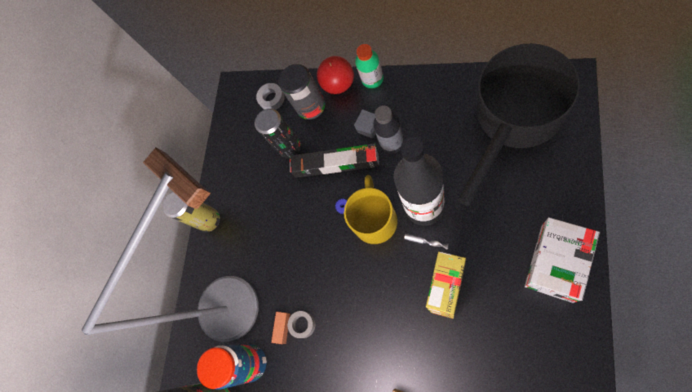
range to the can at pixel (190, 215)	0.88 metres.
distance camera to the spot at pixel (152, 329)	1.11 metres.
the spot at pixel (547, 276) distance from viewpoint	0.74 metres.
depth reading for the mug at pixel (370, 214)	0.91 metres.
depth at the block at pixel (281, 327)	0.86 metres.
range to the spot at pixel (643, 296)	1.53 metres.
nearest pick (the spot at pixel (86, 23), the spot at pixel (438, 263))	The spot at pixel (438, 263).
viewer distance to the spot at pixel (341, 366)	0.84 metres.
